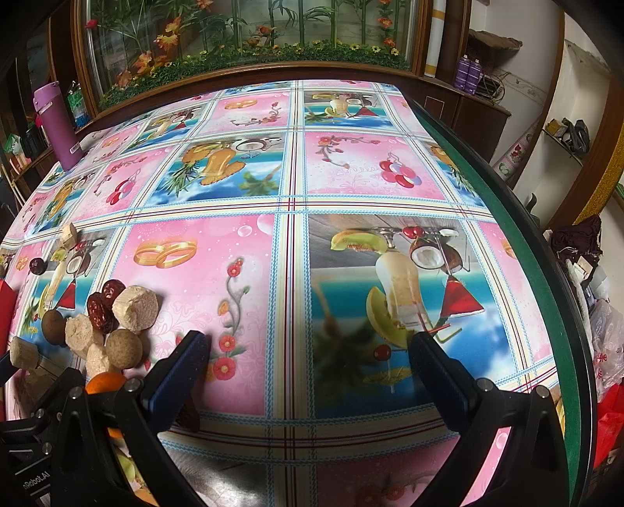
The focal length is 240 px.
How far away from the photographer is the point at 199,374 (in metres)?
0.101

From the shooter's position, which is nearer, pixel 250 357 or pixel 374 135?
pixel 250 357

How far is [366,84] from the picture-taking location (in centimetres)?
34.0

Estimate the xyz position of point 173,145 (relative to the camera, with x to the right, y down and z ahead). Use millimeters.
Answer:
(-176, -153, 248)

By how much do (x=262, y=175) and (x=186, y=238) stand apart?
85 millimetres

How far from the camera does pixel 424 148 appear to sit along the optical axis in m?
0.242

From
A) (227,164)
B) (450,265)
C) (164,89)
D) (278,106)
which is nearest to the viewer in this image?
(450,265)

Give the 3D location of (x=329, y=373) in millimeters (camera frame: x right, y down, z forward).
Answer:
(10, 52, 104)

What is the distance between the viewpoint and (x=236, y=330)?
11.6 cm

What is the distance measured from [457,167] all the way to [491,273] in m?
0.150

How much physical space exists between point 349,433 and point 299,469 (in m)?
0.028

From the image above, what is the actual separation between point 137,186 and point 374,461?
11.58 inches

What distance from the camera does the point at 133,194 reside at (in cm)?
18.8

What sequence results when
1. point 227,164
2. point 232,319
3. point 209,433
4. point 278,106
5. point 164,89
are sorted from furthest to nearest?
point 164,89
point 278,106
point 227,164
point 232,319
point 209,433

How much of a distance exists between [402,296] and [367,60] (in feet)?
4.067

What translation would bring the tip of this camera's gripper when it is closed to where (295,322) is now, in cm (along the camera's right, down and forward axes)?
(-0.8, -0.6, -0.9)

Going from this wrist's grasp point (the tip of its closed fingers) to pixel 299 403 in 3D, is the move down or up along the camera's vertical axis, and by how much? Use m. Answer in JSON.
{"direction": "down", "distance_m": 0.027}

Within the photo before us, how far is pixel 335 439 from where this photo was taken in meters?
0.085

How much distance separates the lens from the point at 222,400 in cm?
9.5

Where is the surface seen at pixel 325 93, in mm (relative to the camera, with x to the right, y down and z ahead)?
(27, -278, 320)

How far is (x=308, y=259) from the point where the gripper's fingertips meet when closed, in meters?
0.041

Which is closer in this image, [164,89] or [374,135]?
[374,135]

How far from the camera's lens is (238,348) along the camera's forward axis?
0.363ft

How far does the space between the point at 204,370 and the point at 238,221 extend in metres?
0.101

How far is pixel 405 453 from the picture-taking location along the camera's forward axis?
7.8 cm

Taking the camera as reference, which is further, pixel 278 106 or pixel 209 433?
pixel 278 106

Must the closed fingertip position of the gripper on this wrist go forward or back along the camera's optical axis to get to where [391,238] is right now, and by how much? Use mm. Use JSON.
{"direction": "forward", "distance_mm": 24}
